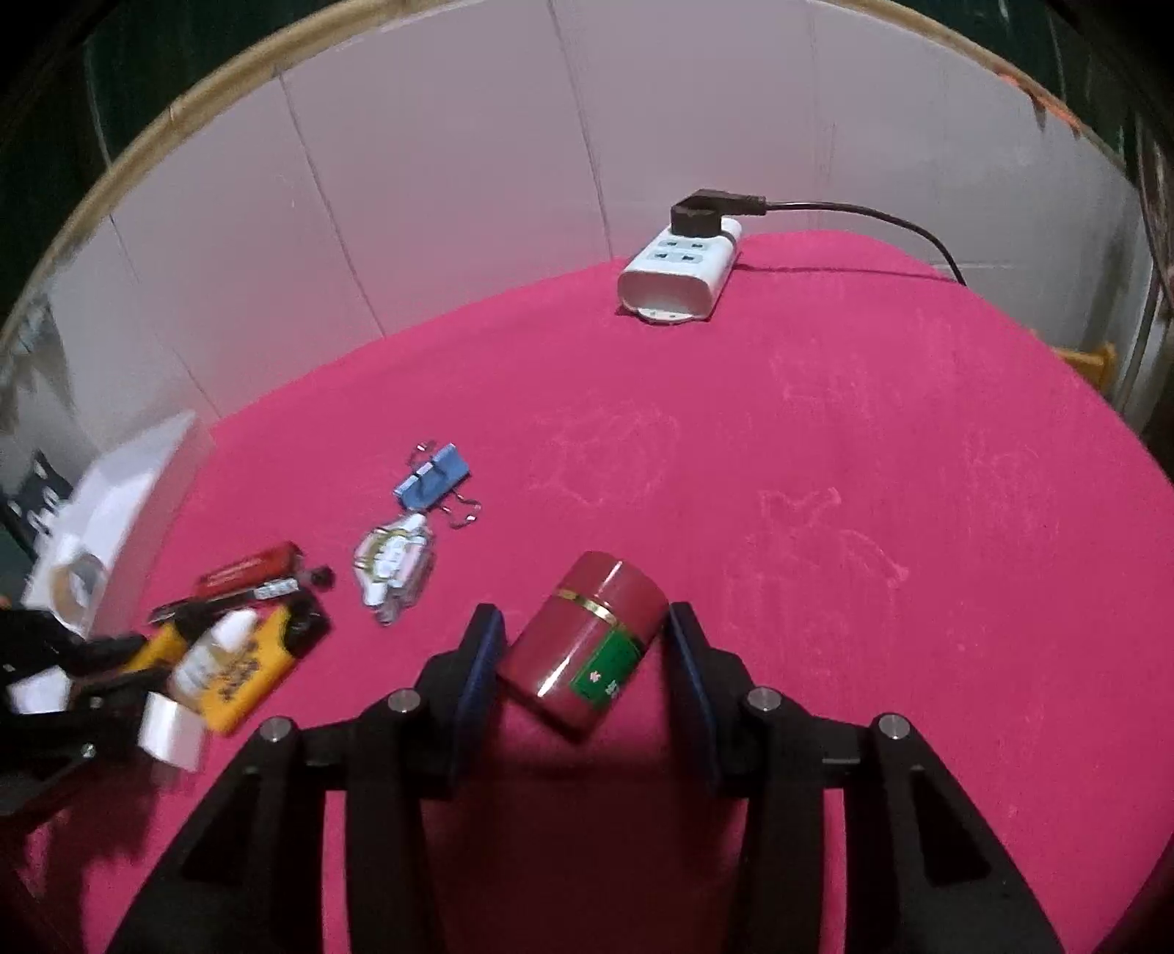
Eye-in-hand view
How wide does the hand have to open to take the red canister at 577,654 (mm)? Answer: 27
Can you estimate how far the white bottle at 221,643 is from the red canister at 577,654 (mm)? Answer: 159
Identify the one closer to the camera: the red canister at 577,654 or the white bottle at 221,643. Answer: red canister
